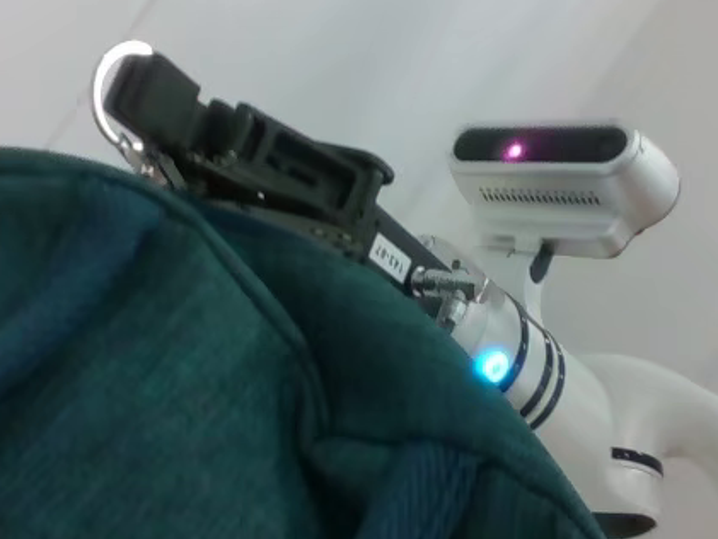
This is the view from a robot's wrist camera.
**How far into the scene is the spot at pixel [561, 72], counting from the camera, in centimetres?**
147.3

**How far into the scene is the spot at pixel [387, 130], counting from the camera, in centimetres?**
110.5

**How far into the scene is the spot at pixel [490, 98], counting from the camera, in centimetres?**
130.0

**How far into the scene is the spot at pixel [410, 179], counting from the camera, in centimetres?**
124.6

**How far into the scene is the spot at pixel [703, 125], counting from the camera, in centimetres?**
162.8

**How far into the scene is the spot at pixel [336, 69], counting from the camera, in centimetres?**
93.1

